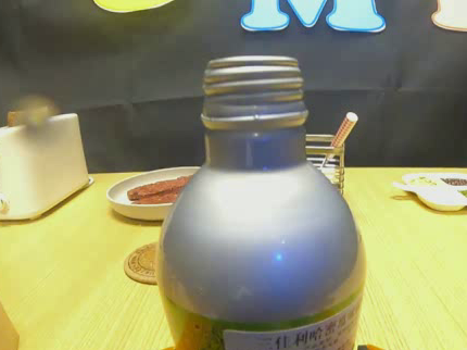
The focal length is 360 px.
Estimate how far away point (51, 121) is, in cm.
52.2
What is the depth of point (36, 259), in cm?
35.7
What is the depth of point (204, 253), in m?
0.09
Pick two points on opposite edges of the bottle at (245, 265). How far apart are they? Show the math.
True size ≈ 5.7 cm
Edges: (159, 265), (364, 265)
Apparent size = 364 - 159 = 205 px
